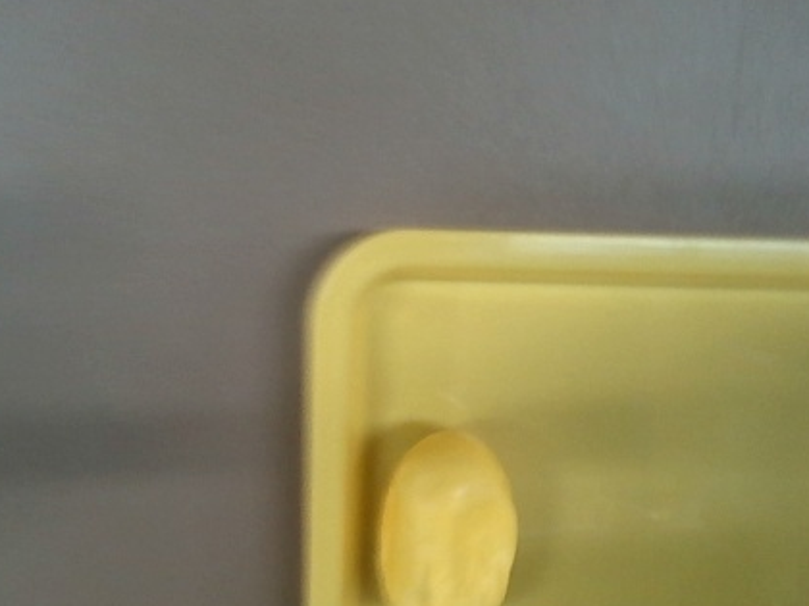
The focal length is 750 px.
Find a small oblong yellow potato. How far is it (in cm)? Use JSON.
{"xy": [447, 533], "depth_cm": 30.6}
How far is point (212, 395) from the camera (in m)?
0.33
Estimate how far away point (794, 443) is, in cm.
33.6
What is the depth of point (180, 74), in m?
0.29
